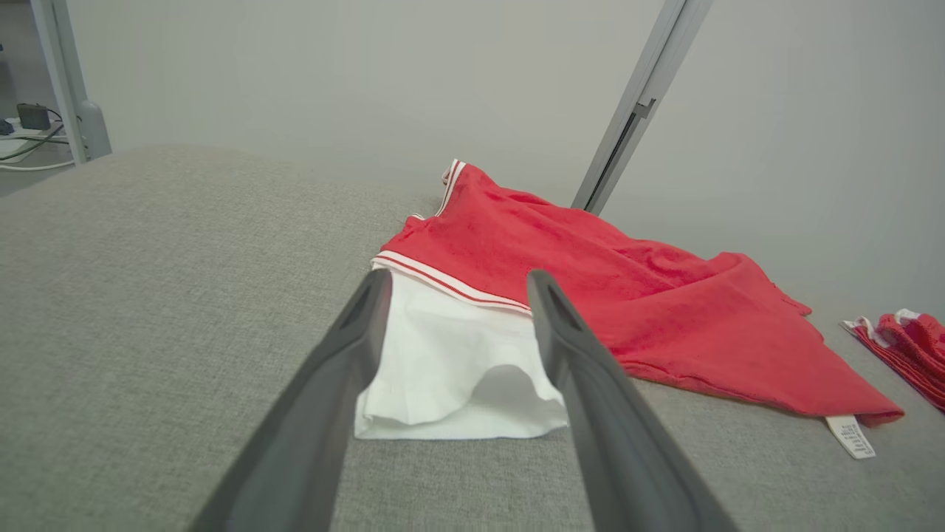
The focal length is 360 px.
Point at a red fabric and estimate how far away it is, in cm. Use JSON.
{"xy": [706, 333], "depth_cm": 29.5}
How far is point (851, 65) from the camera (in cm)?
56.5
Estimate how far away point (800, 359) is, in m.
0.285
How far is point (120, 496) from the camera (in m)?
0.130
